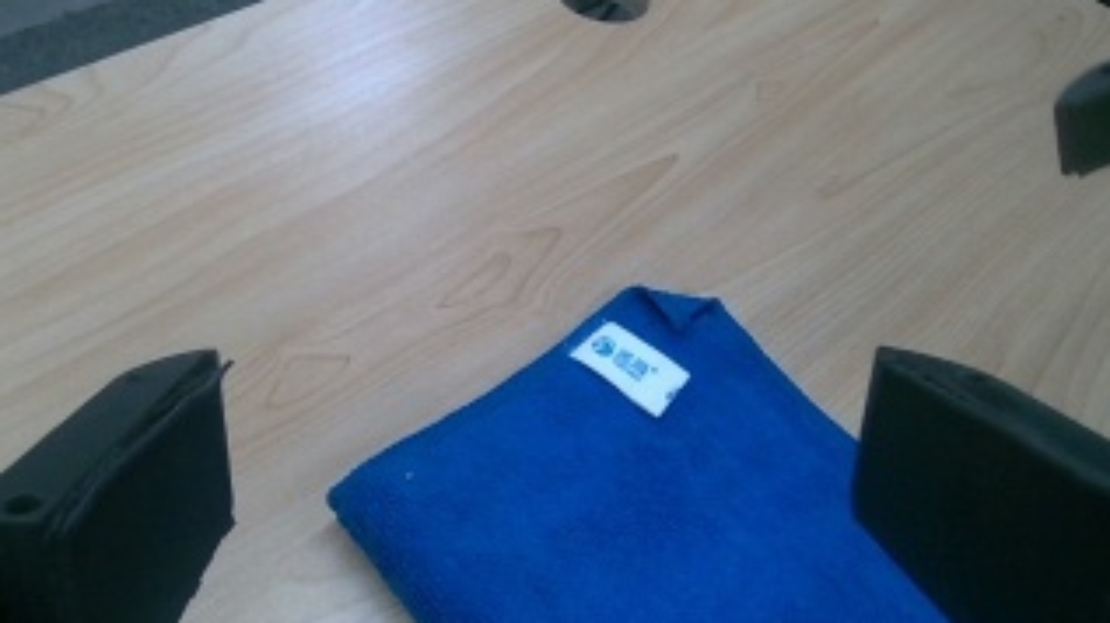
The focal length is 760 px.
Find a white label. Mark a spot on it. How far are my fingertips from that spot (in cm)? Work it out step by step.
Where the fingertips would meet: pixel (524, 393), depth ≈ 11.4 cm
White label: pixel (632, 365), depth ≈ 25.1 cm
Forward = object depth - fingertip depth = 25.1 - 11.4 = 13.7 cm
Right of the fingertips ≈ 4.7 cm
Down from the fingertips ≈ 0.0 cm
Total distance = √(forward² + right² + down²) = √(13.7² + 4.7² + 0.0²) = 14.5 cm
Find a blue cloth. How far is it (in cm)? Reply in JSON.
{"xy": [625, 558], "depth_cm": 22.2}
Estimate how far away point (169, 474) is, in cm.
7.9
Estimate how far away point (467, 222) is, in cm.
29.4
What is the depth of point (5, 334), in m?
0.248
